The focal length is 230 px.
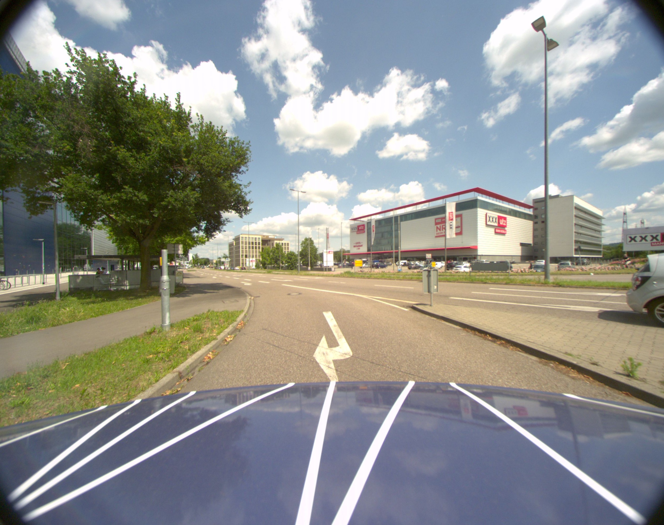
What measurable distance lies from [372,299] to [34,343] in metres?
10.2

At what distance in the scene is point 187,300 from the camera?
10.8 m

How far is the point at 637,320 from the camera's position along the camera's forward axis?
15.6 feet

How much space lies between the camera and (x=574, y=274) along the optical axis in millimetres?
21706

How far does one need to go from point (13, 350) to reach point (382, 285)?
14.7 metres

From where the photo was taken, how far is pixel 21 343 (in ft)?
18.4

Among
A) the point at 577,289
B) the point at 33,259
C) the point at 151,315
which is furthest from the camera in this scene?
the point at 33,259

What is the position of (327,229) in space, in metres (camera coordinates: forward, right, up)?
(59.78, -1.49, 9.08)

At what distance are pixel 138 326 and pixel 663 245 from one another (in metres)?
72.5

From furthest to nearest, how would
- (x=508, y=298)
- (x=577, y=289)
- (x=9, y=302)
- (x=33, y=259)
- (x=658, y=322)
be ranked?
(x=33, y=259)
(x=9, y=302)
(x=577, y=289)
(x=508, y=298)
(x=658, y=322)

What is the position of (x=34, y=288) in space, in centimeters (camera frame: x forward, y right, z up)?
(1858, -2384, -188)

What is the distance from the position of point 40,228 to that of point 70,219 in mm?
38366

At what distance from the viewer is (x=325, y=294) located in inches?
504

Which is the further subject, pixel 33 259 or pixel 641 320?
pixel 33 259

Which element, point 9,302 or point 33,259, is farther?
point 33,259

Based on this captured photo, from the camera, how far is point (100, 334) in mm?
6099

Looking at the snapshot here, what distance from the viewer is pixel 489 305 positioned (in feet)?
26.7

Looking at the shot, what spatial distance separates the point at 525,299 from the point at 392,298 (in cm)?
495

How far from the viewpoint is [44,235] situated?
38.9 meters

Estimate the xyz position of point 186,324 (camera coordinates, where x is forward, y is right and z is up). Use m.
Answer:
(6.22, -3.91, -1.59)

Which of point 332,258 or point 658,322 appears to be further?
point 332,258

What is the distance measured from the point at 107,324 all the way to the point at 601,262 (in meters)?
87.8

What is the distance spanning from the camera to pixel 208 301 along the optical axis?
10497 millimetres
